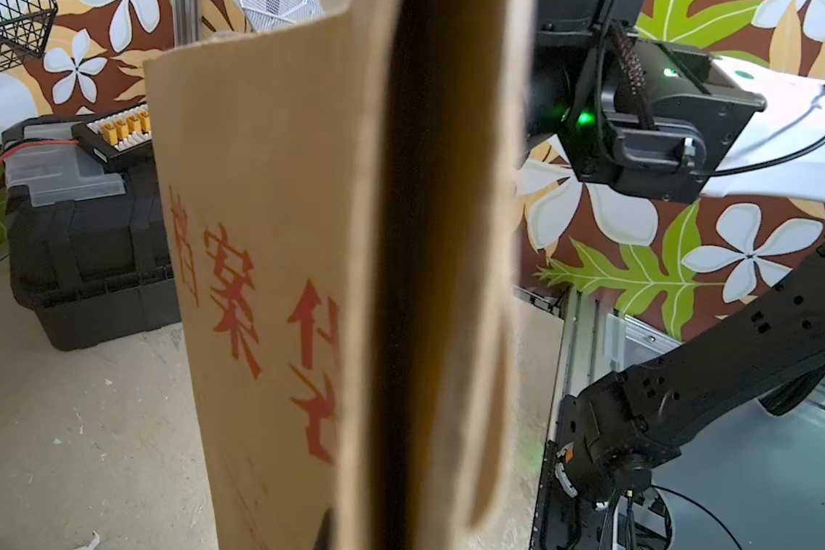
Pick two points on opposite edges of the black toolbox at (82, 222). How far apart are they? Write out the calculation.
True size ≈ 20.1 cm
Endpoints: (71, 147), (101, 341)
Apparent size = sqrt((101 - 71)^2 + (341 - 147)^2) = 196 px
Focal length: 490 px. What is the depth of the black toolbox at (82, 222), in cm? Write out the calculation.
Distance = focal length * true size / apparent size = 490 * 20.1 / 196 = 50.2 cm
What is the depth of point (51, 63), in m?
0.635
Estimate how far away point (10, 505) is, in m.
0.446
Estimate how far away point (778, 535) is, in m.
0.570
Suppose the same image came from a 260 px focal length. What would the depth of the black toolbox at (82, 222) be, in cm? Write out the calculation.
Distance = focal length * true size / apparent size = 260 * 20.1 / 196 = 26.7 cm
